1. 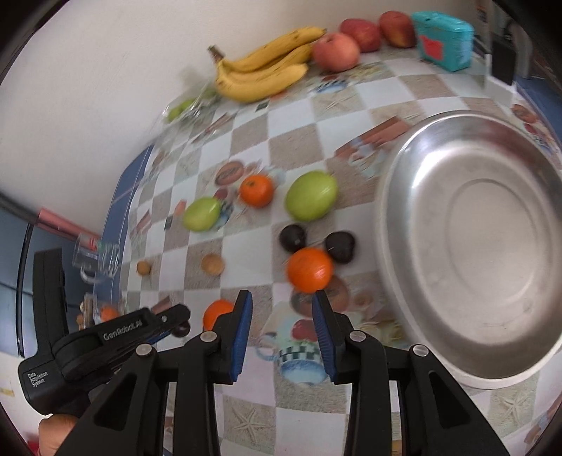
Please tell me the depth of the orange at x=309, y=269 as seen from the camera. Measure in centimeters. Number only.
15.8
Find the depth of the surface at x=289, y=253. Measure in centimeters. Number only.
20.4
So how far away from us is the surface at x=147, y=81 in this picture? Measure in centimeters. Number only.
34.7
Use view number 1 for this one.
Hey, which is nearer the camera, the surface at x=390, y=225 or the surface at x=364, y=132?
surface at x=390, y=225
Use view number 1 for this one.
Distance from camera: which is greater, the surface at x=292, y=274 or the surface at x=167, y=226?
surface at x=167, y=226
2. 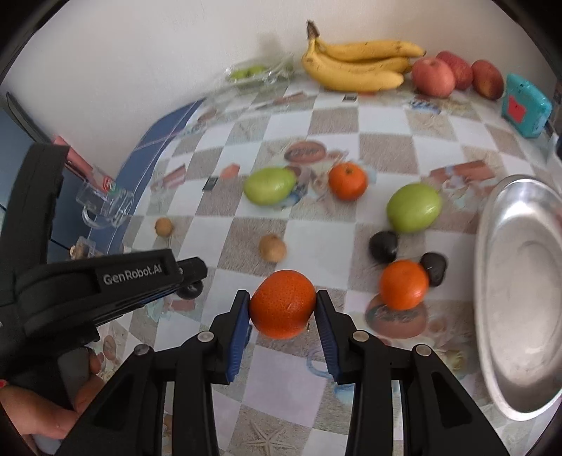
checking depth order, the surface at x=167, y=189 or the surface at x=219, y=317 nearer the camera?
surface at x=219, y=317
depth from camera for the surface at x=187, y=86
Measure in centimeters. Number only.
45.0
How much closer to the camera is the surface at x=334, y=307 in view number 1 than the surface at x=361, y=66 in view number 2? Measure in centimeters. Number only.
8.2
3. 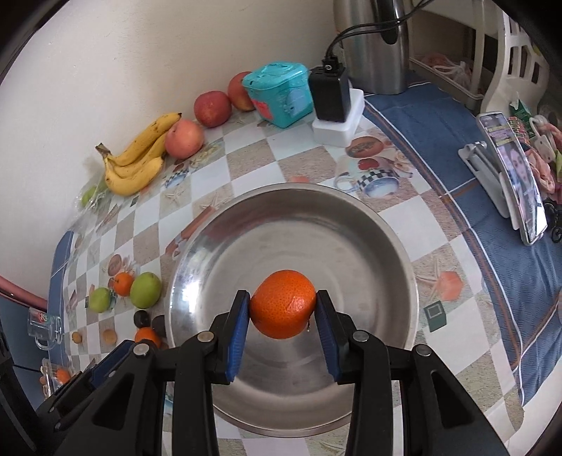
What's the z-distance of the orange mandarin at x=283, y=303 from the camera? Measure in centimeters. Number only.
10.6
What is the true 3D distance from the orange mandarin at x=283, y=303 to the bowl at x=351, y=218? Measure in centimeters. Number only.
11.7
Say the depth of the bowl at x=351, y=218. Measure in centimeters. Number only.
18.9
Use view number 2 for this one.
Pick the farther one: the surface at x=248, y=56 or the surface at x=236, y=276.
surface at x=248, y=56
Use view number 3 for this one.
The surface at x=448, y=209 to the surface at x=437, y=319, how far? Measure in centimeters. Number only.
11.8
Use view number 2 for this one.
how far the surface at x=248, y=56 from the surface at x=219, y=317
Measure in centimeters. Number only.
53.1
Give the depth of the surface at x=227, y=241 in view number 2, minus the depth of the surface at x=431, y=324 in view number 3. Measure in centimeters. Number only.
8.3
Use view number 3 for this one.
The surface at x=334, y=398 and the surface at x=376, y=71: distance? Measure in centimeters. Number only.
45.3
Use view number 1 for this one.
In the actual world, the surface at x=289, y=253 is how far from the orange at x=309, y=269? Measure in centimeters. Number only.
4.8
